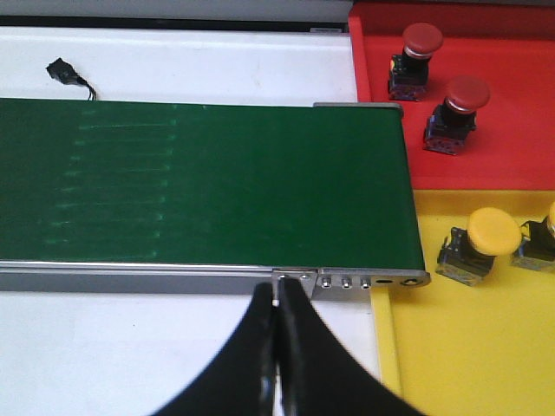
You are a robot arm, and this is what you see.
What width must the gripper clear to close on the yellow button at x=494, y=233 (centimetres)?
3.6 centimeters

Give an estimate of the distance between the red button at x=422, y=38 and the yellow button at x=494, y=233. Answer in centimetres.
20.1 centimeters

What's the depth of the red tray at x=501, y=45 in this frame (centimetres)?
50.4 centimeters

What's the length of the vector from the yellow tray at x=469, y=351 to the red tray at x=501, y=45 (centimetres)?
36.2 centimeters

Give me the width of the red button at x=422, y=38, please. Answer in centimetres.
3.5 centimeters

